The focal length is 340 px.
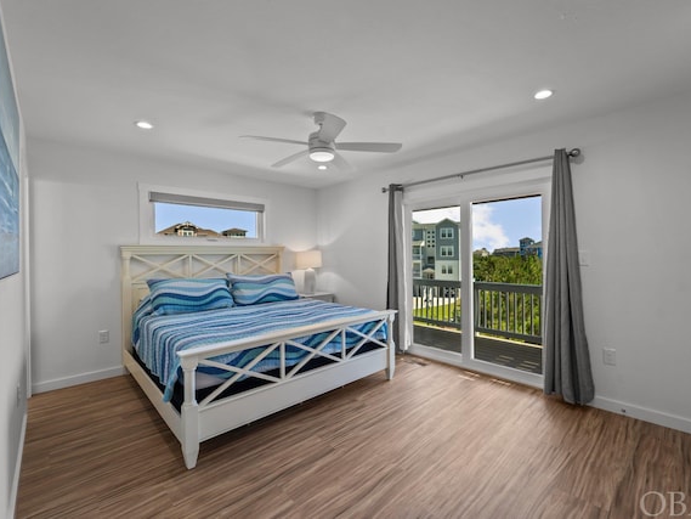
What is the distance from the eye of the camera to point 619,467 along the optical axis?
78.1 inches

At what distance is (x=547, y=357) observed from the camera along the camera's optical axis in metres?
2.91

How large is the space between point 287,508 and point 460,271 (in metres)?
2.79

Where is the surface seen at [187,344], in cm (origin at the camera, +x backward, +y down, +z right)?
(-228, 57, -105)

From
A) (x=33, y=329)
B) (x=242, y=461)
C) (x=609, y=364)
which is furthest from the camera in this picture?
(x=33, y=329)

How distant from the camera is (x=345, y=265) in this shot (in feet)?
16.4

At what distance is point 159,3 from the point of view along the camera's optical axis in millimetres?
1539

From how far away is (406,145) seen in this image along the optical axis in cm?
342

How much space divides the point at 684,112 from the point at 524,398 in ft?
8.12

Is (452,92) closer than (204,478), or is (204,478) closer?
(204,478)

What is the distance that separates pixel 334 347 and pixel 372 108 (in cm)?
196

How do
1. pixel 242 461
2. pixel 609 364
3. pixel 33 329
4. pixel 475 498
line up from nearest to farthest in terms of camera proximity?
pixel 475 498 → pixel 242 461 → pixel 609 364 → pixel 33 329

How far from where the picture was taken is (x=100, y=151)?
3.56m

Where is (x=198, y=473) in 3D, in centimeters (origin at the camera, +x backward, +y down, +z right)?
(-202, 126, -87)

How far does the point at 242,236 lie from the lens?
15.3 feet

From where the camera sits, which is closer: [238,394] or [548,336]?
[238,394]

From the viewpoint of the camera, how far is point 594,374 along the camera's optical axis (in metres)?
2.76

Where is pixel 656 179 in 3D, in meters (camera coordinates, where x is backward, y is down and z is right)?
(-2.45, -0.59, 2.31)

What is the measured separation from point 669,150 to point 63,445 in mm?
4745

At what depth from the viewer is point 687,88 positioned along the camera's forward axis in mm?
2250

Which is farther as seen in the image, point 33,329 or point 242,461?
point 33,329

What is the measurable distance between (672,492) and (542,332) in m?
1.48

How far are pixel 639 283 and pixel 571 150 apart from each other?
1.20 m
